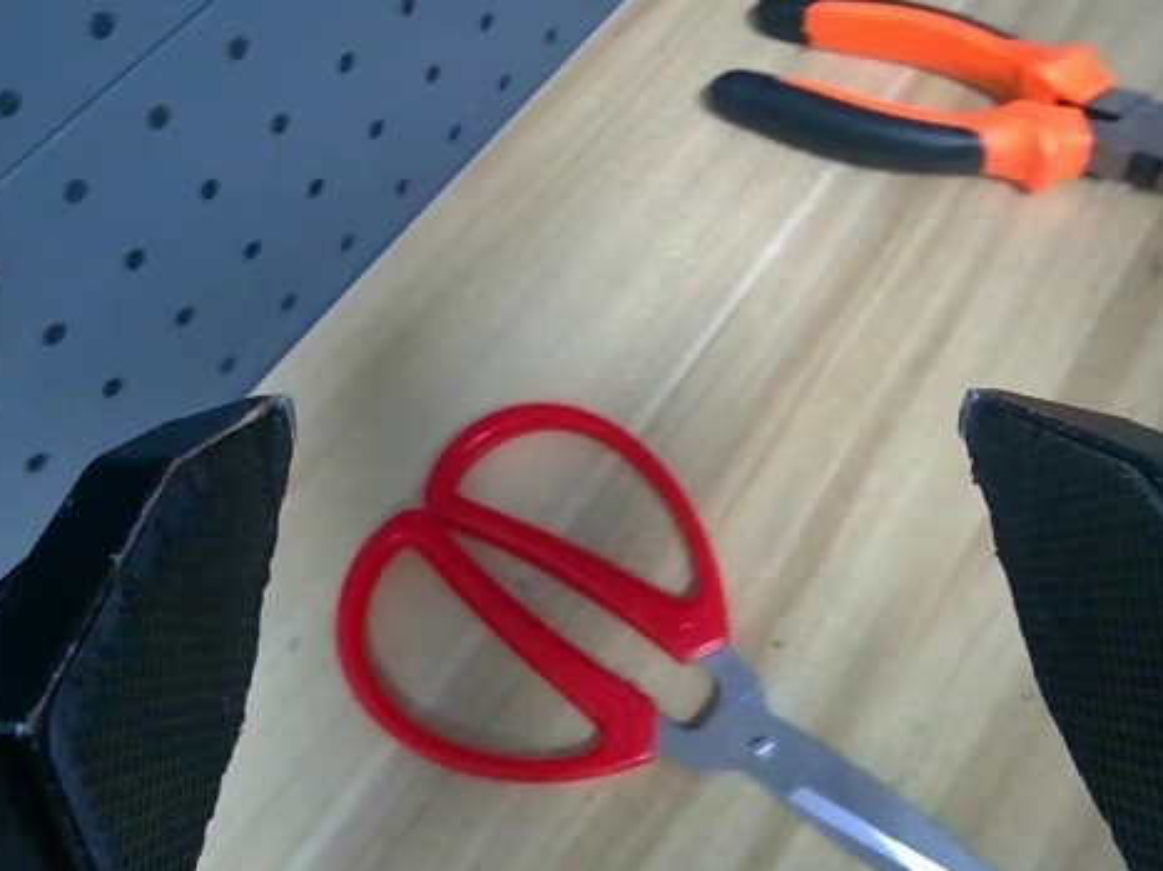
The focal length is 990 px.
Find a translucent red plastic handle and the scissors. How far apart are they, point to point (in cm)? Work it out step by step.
Translucent red plastic handle: at (686, 625), depth ≈ 22.2 cm
Scissors: at (735, 735), depth ≈ 21.4 cm
Gap across the image ≈ 2.4 cm
Depth gap = 22.2 − 21.4 = 0.8 cm
Straight-line distance = √(gap across the image² + depth gap²) = √(2.4² + 0.8²) = 2.5 cm
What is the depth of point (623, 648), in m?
0.230
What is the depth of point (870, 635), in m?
0.222
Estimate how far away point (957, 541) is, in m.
0.229
